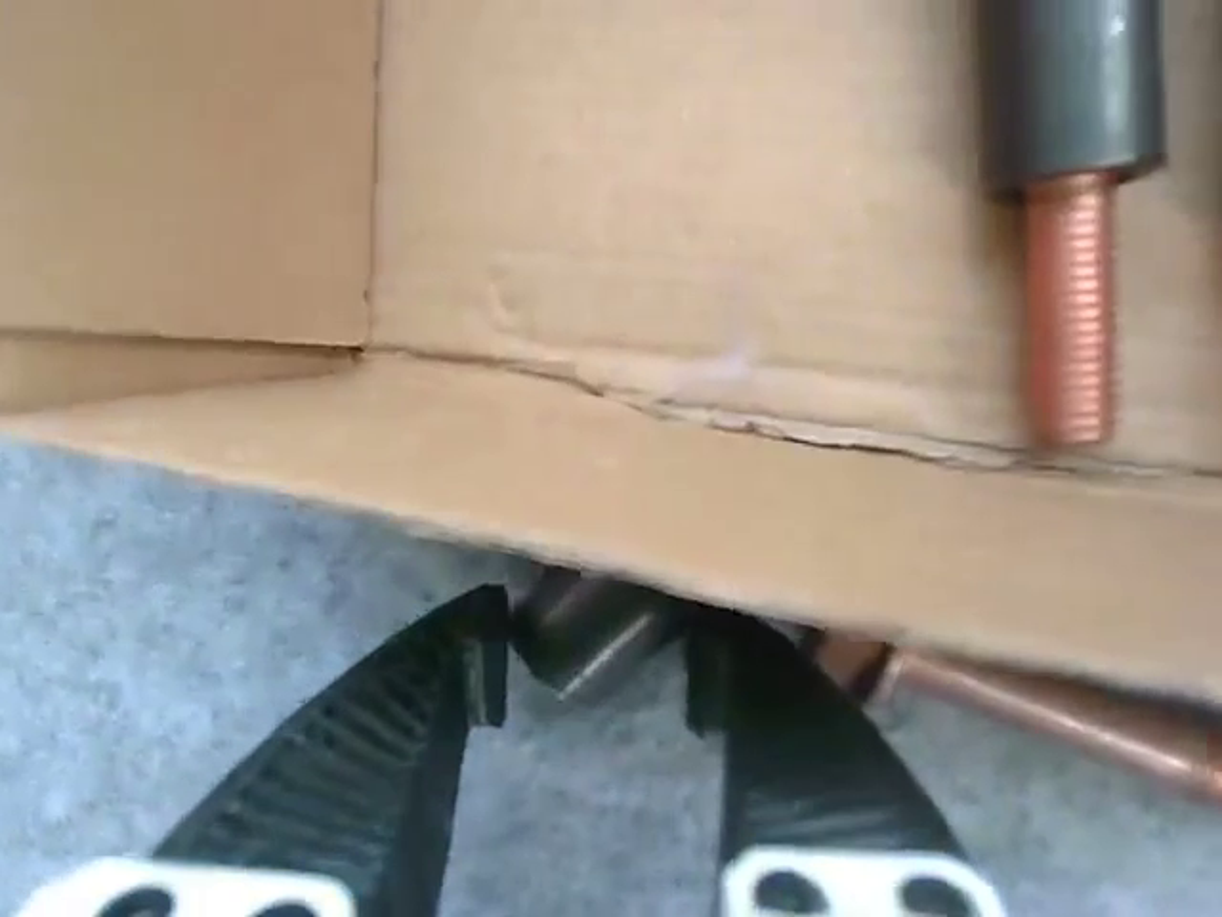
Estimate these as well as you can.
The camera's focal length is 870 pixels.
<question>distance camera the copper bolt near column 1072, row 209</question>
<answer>Estimated at 98mm.</answer>
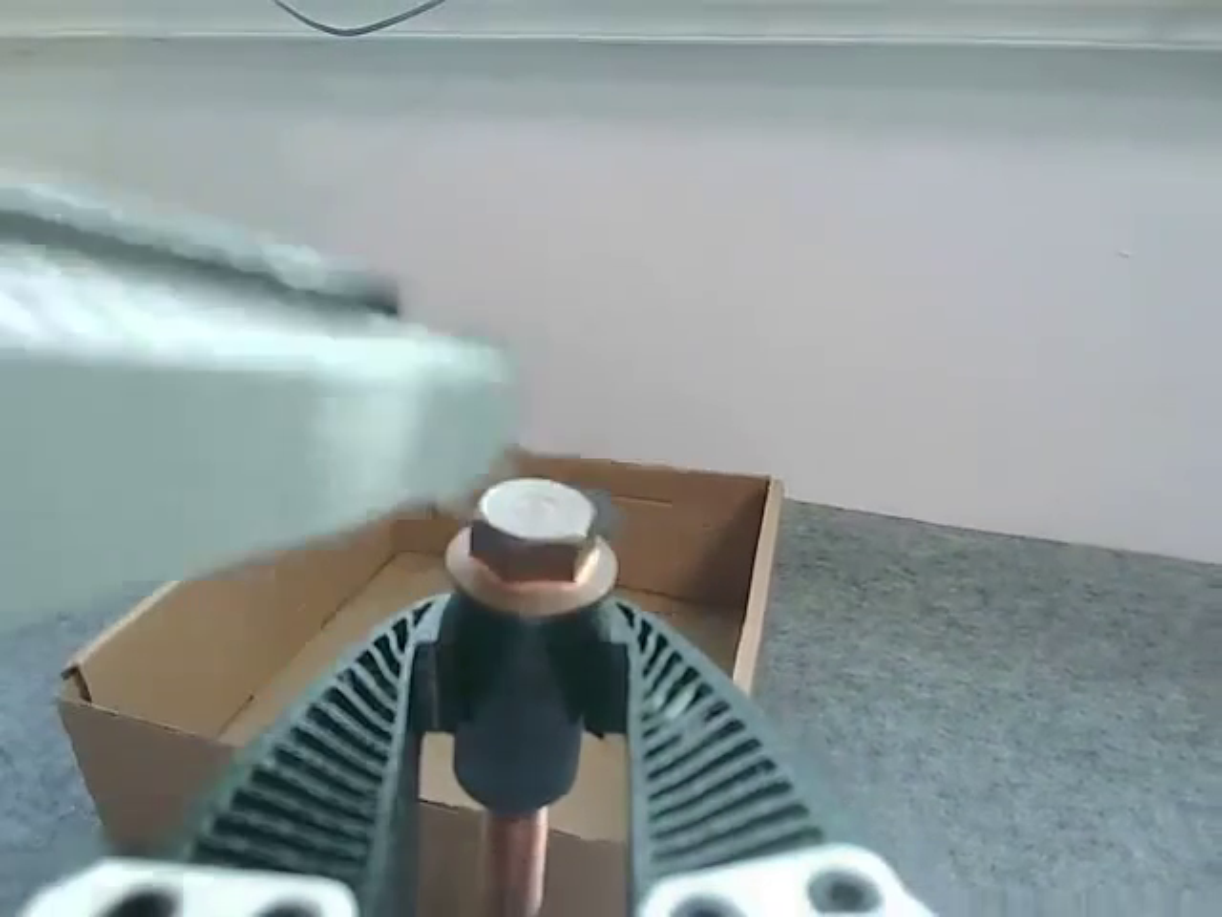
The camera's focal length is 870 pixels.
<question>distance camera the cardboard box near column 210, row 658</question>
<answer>Estimated at 294mm.</answer>
